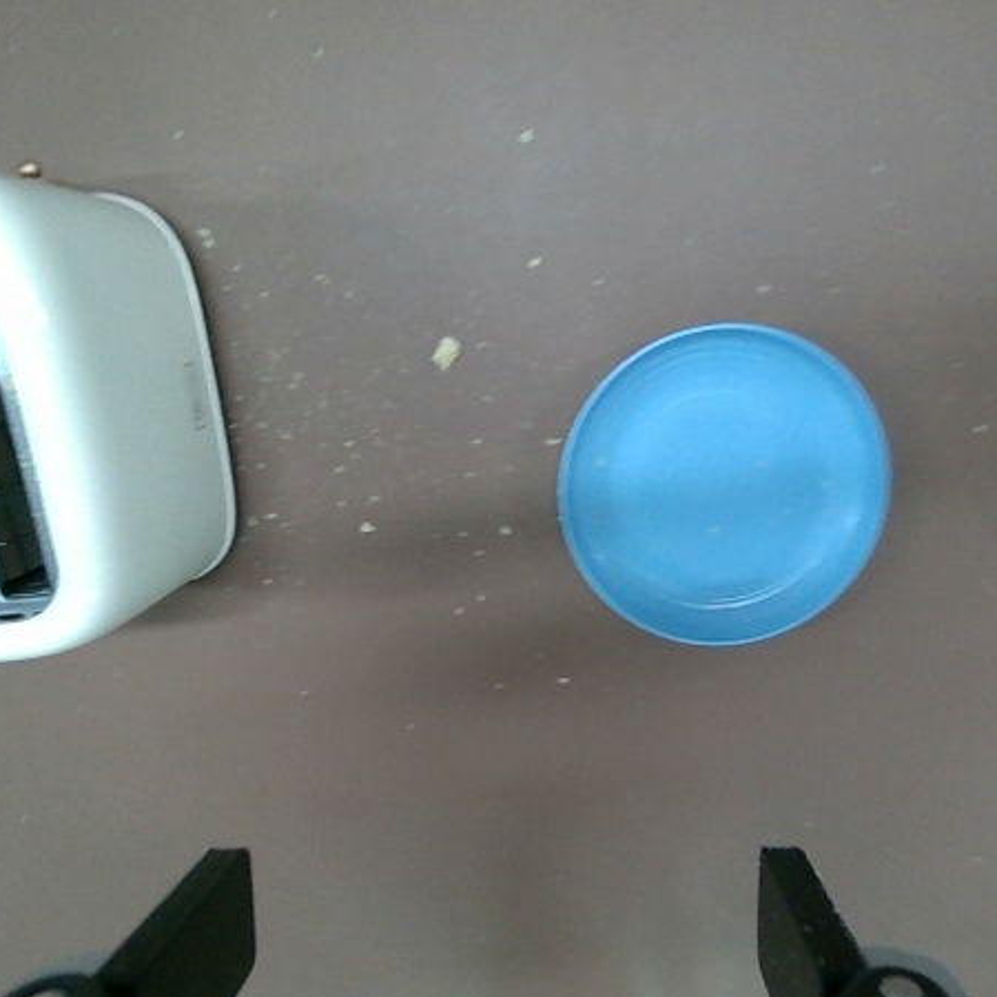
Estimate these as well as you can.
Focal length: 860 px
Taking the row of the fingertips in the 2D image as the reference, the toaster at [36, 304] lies above it.
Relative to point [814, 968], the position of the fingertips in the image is higher.
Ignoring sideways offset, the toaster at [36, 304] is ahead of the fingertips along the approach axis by 0.213 meters.
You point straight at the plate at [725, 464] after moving 0.110 meters to the right and 0.078 meters up.
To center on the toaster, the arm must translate left.
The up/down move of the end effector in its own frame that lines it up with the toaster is 0.146 meters up.
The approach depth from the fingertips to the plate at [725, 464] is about 0.377 meters.
